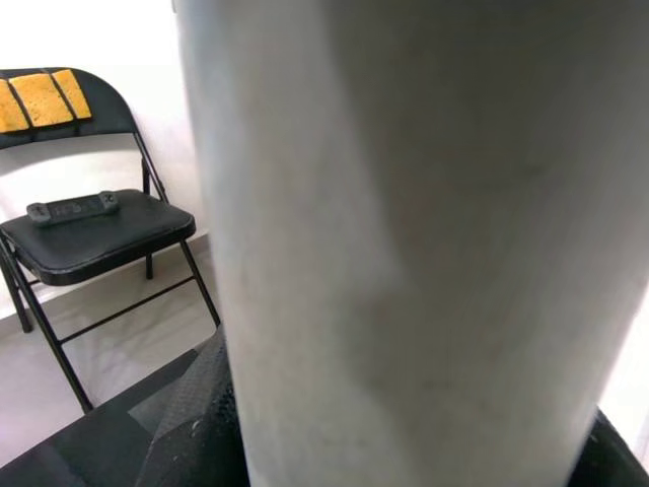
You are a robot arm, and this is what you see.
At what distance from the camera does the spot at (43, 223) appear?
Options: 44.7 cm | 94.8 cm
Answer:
94.8 cm
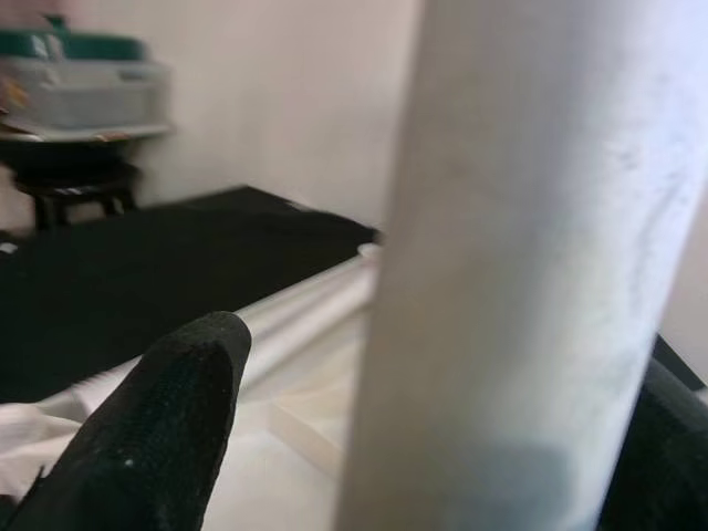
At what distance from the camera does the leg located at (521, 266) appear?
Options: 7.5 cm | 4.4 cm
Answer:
4.4 cm
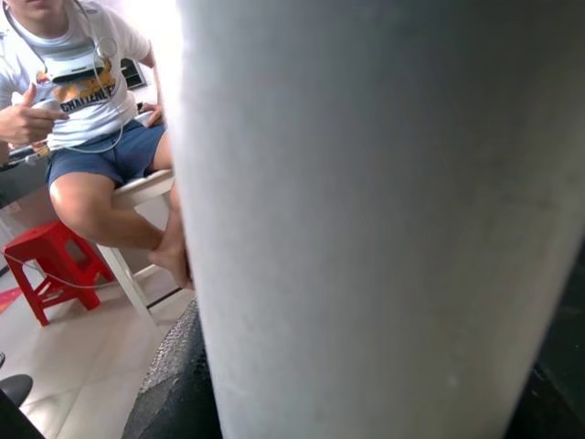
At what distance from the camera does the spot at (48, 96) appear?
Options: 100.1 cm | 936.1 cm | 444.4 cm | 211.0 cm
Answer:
100.1 cm
